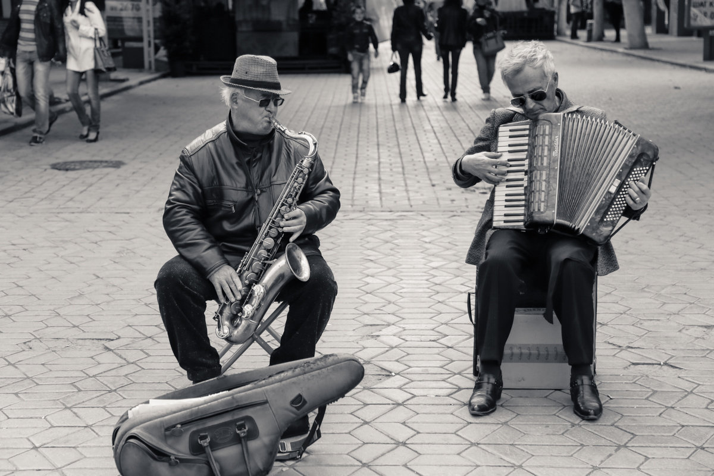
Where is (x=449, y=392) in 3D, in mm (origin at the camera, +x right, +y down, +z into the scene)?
(405, 679, 4117)

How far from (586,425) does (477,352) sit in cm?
56

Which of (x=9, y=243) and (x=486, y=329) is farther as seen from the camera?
(x=9, y=243)

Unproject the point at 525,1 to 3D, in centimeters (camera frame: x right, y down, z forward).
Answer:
(655, -918, 3650)

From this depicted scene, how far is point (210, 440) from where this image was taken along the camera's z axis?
315cm

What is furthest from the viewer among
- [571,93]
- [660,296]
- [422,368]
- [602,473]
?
[571,93]

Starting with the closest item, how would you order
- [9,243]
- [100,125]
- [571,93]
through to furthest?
[9,243] → [100,125] → [571,93]

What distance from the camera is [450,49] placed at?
15336mm

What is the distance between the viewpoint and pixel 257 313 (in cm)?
368

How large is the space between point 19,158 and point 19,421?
701 centimetres

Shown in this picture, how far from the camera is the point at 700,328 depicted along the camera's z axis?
4.89m

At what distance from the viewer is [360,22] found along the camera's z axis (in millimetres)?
15211

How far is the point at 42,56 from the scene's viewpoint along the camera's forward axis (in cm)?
1041

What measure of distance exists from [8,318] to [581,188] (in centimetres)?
319

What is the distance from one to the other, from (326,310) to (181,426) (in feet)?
2.93

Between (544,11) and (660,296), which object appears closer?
(660,296)

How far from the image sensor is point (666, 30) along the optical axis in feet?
118

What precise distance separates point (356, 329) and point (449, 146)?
252 inches

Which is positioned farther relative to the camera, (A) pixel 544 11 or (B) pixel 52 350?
(A) pixel 544 11

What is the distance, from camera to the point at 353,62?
1537 cm

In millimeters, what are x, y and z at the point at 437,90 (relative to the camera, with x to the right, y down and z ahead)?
(1532, -2809, 17859)

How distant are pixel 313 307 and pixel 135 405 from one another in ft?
2.98

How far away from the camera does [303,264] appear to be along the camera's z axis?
3.75 metres
